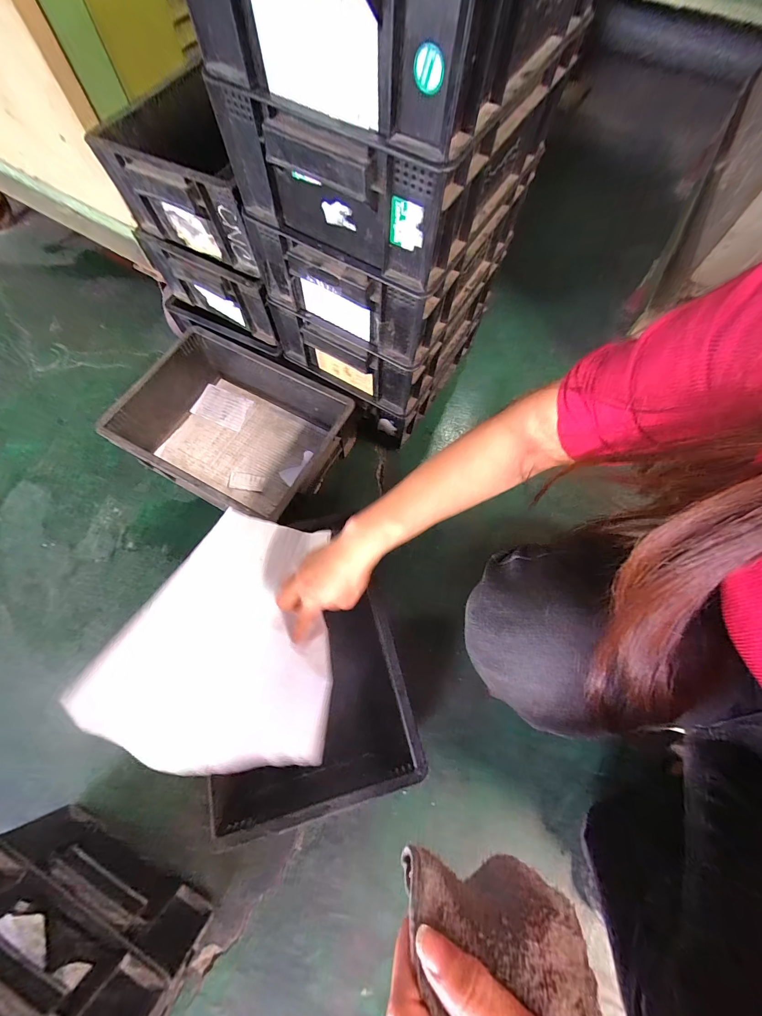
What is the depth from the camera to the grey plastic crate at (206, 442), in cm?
62.8
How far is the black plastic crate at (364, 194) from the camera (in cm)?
48.9
